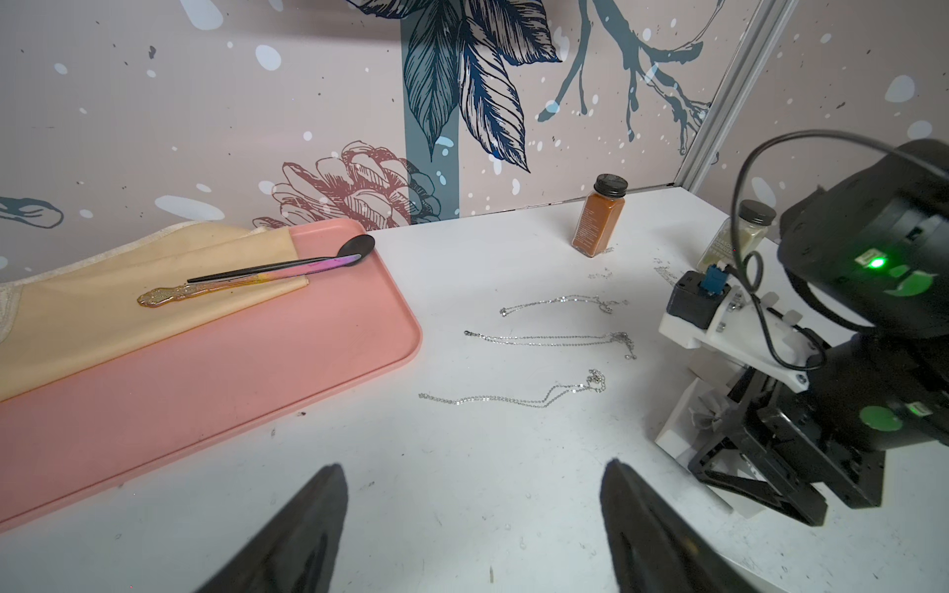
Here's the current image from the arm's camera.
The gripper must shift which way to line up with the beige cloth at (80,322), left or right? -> left
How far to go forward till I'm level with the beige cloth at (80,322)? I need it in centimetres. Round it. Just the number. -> 21
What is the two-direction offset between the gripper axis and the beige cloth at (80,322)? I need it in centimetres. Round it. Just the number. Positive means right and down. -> [-38, 8]
